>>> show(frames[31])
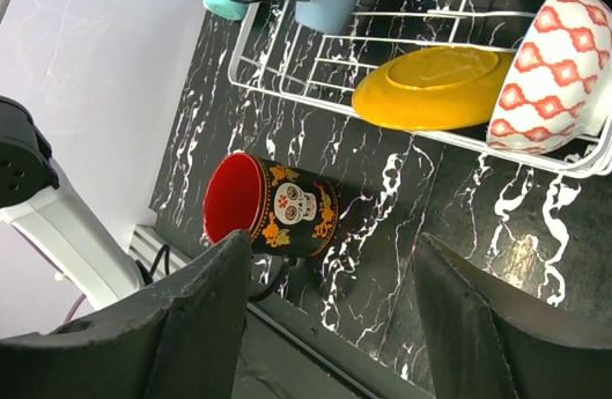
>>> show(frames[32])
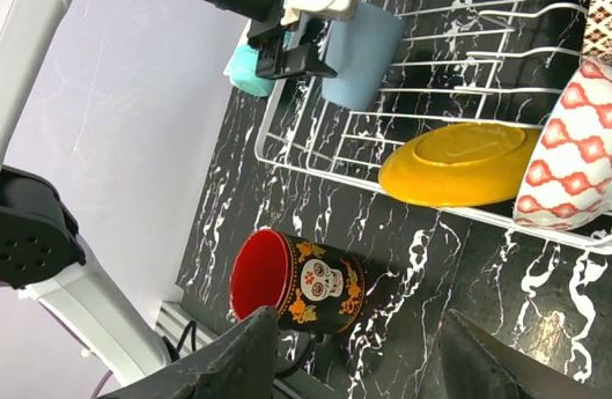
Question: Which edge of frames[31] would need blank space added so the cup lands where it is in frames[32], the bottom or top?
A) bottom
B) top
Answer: B

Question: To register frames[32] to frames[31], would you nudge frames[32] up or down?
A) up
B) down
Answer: A

